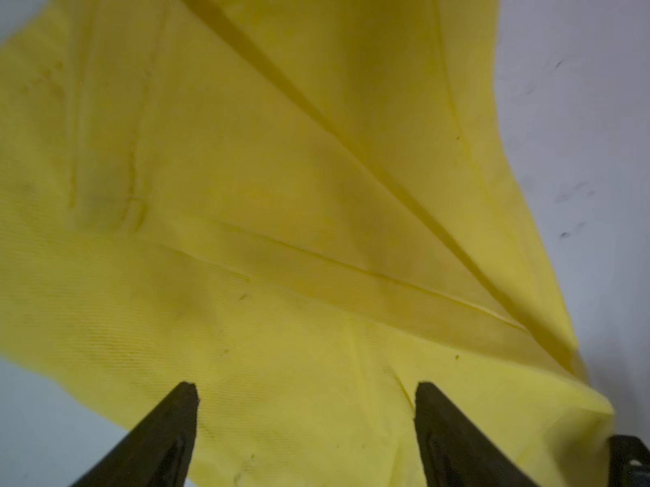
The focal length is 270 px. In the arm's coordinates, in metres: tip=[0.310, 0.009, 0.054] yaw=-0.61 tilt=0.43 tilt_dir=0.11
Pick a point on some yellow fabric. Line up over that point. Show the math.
Yellow fabric: pixel (220, 198)
Where the gripper would land: (280, 337)
Gap right in the picture ≈ -0.025 m
Gap up in the picture ≈ 0.063 m
Picture right, in the arm's axes = (cos(yaw), sin(yaw)) = (cos(-0.61), sin(-0.61)) = (0.820, -0.573)
Picture up, in the arm's axes = (-sin(yaw), cos(yaw)) = (0.573, 0.820)
Move = gap right · picture right + gap up · picture up = -0.025 · (0.820, -0.573) + 0.063 · (0.573, 0.820) = (0.016, 0.066) m
Goal = tip + move = (0.310, 0.009) + (0.016, 0.066) = (0.326, 0.075) m
Length of the move = √(0.016² + 0.066²) = 0.068 m
Already lined up (within 0.02 m)? 0.068 ≥ 0.02, so no
